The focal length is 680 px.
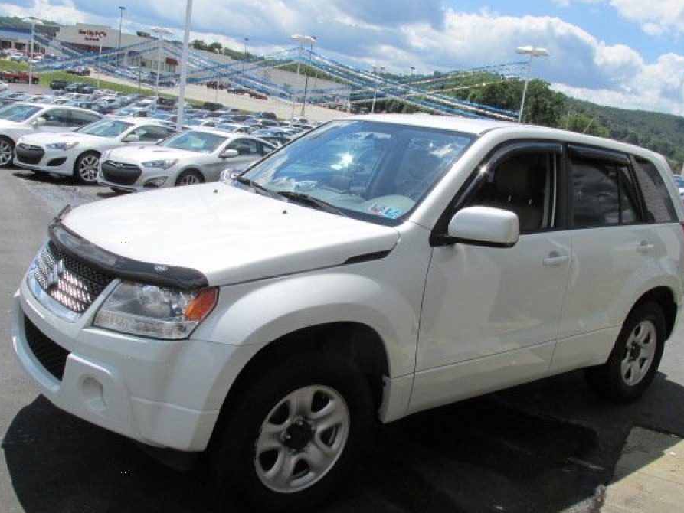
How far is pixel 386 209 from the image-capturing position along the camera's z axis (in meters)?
3.49

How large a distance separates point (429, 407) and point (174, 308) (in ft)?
5.04

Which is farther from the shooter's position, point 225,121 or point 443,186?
point 225,121

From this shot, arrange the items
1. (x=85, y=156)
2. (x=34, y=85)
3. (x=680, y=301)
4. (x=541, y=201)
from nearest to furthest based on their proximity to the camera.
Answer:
(x=541, y=201)
(x=680, y=301)
(x=85, y=156)
(x=34, y=85)

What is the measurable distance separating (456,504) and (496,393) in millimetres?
1746

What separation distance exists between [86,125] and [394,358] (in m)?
16.1

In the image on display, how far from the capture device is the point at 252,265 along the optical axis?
2.82 m

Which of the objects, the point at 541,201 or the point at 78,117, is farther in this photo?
the point at 78,117

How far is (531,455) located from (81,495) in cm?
252

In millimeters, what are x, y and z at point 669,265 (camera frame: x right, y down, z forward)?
(2376, 64, 4915)

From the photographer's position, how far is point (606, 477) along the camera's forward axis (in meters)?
3.93

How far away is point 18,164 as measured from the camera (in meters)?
14.9

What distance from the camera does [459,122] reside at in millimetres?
4110

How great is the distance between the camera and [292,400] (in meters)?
2.99

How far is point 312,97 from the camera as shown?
7478 centimetres

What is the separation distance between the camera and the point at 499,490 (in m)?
3.63

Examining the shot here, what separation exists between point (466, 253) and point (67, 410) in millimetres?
2001

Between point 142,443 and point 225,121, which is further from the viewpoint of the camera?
point 225,121

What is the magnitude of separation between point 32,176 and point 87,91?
5924 cm

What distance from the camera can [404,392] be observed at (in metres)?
3.37

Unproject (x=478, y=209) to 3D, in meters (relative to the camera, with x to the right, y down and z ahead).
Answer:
(0.65, -0.23, 3.26)

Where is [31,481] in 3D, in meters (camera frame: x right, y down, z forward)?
(-1.44, 1.05, 3.21)

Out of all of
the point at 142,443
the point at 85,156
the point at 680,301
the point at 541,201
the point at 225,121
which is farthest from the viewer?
the point at 225,121
